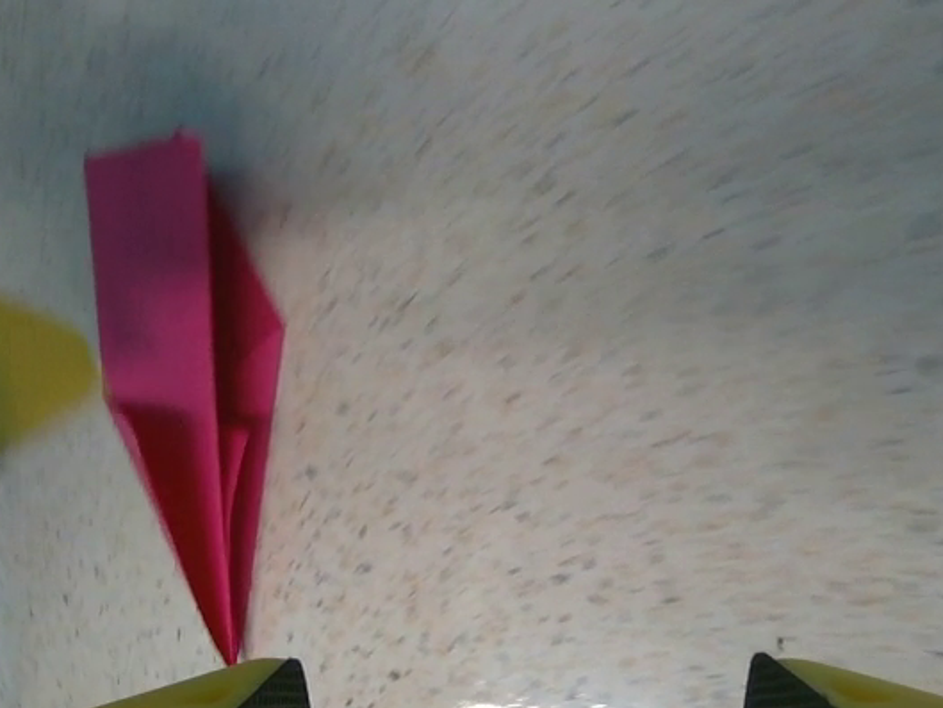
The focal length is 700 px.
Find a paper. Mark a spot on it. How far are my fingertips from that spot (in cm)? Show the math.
Where the fingertips would meet: pixel (528, 694), depth ≈ 9.3 cm
Paper: pixel (191, 330), depth ≈ 24.0 cm
Ahead = object depth - fingertip depth = 24.0 - 9.3 = 14.7 cm
Right of the fingertips ≈ -11.4 cm
Down from the fingertips ≈ -7.1 cm
Total distance = √(ahead² + right² + down²) = √(14.7² + (-11.4)² + (-7.1)²) = 19.9 cm
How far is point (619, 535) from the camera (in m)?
0.196
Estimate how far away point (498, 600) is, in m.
0.214
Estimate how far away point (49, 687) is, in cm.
31.6
